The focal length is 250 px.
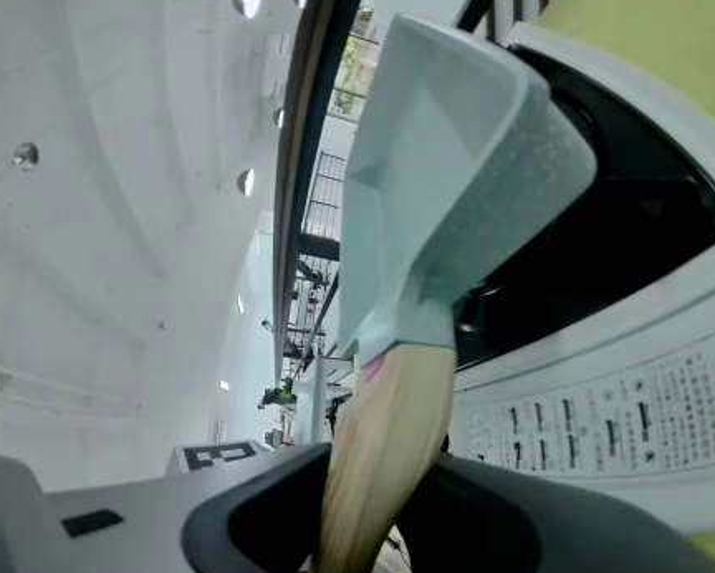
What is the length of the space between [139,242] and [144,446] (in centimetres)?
366.2

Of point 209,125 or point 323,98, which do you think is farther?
point 209,125

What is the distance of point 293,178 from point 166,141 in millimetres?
5046

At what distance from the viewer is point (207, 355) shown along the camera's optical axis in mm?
4460

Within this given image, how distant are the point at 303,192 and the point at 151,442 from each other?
17.807ft

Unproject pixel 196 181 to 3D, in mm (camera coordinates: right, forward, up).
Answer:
(-3498, 4850, 2389)

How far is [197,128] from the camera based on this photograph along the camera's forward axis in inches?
168.78

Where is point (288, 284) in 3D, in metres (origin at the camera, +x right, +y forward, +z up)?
(-0.262, 0.940, 0.012)

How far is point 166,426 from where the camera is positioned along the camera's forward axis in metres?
3.524

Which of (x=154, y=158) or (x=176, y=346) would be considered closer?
(x=154, y=158)

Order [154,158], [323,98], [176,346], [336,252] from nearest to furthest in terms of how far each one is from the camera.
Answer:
[323,98] < [336,252] < [154,158] < [176,346]

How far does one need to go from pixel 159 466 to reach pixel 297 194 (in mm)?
5518

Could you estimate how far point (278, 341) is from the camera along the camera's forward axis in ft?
5.188

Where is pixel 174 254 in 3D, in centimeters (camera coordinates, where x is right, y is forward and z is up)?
(-391.4, 474.1, 79.4)

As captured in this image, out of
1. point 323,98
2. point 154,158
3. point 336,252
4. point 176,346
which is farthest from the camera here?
point 176,346

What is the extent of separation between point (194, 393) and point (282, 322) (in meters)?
4.326

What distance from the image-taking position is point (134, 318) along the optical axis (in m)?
3.615

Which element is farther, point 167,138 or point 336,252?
point 167,138

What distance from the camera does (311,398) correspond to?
54.20 inches

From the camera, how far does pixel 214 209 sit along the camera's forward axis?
18.183 ft

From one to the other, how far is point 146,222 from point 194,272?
4.780ft

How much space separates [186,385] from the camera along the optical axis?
4031 millimetres

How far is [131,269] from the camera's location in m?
3.460
